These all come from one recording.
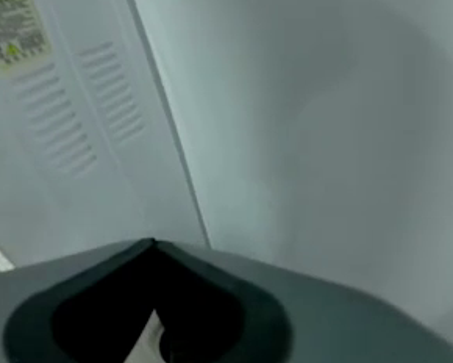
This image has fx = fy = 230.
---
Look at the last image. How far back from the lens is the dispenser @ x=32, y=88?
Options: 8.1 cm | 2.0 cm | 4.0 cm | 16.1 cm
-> 16.1 cm
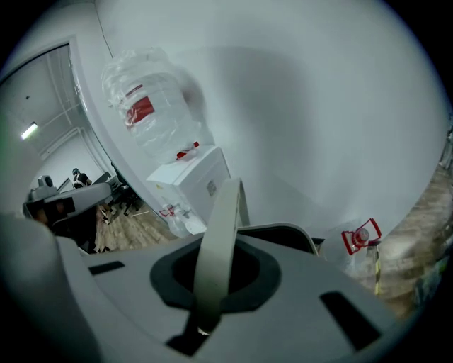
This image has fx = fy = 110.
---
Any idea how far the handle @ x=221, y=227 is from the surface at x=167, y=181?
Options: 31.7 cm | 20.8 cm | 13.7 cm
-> 31.7 cm
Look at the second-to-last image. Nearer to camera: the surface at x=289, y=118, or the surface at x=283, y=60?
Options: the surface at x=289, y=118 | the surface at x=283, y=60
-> the surface at x=283, y=60
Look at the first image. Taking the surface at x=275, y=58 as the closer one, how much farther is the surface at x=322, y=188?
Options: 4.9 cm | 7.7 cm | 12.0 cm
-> 7.7 cm
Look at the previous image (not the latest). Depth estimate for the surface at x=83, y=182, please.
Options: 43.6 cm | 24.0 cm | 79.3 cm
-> 24.0 cm
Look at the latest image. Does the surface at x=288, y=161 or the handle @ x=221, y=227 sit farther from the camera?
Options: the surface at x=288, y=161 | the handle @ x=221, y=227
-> the surface at x=288, y=161
